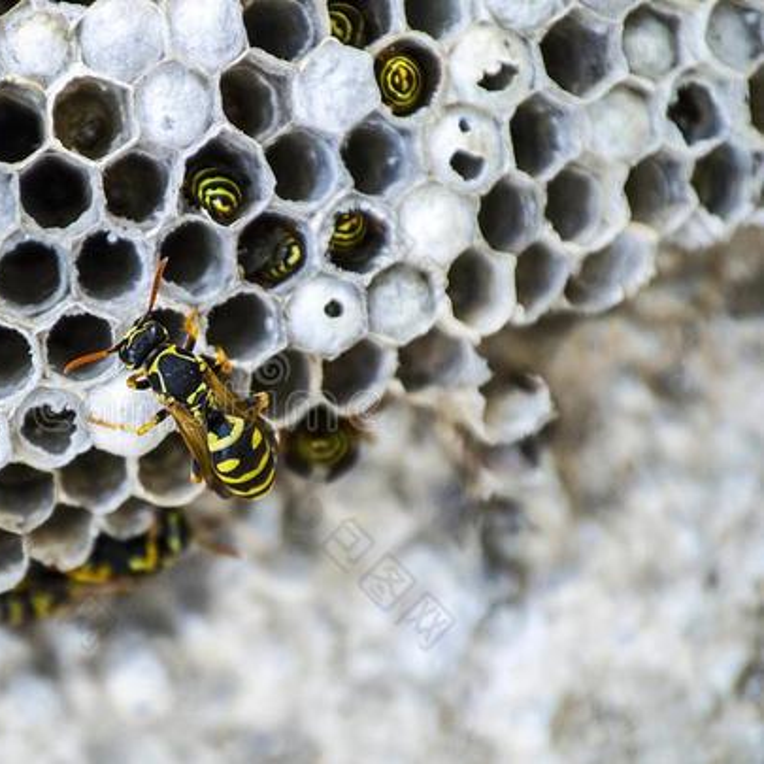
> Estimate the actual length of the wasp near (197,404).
1.5 cm.
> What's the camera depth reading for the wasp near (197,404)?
13.8 cm.
